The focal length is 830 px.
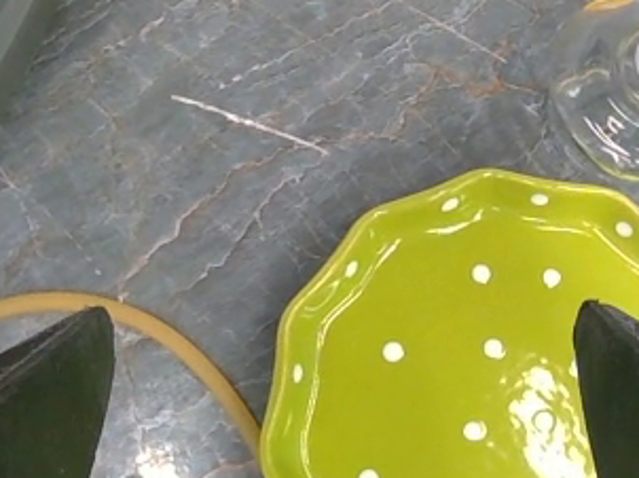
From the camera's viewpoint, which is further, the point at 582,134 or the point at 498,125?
the point at 498,125

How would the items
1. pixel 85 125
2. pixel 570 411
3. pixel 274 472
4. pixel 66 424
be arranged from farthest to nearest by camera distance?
pixel 85 125, pixel 570 411, pixel 274 472, pixel 66 424

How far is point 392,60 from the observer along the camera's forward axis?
1.172 feet

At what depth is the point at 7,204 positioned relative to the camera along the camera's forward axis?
13.38 inches

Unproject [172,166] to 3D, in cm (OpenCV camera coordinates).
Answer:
(-6.0, -3.0, 34.5)

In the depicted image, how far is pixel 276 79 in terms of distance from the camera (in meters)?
0.354

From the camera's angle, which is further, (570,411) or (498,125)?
(498,125)

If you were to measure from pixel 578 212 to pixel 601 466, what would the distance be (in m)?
0.211

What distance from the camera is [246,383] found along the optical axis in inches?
12.92

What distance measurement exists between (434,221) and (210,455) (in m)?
0.126

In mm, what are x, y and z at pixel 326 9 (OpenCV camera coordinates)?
(3, -100, 361)

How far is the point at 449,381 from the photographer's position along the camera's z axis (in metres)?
0.321

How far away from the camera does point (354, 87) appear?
35.4cm

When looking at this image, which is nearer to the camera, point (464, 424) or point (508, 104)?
point (464, 424)

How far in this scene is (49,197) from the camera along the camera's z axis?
0.341 metres

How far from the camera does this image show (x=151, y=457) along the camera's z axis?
32.2 cm

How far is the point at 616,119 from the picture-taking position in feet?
0.979

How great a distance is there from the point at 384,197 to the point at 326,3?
0.091 m

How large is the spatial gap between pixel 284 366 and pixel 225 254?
0.057 meters

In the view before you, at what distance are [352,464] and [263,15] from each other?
19.1cm

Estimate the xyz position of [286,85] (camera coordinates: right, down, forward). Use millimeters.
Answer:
(-14, -65, 354)

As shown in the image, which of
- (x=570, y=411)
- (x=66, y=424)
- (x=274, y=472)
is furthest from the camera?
(x=570, y=411)

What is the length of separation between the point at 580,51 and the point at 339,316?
0.138m
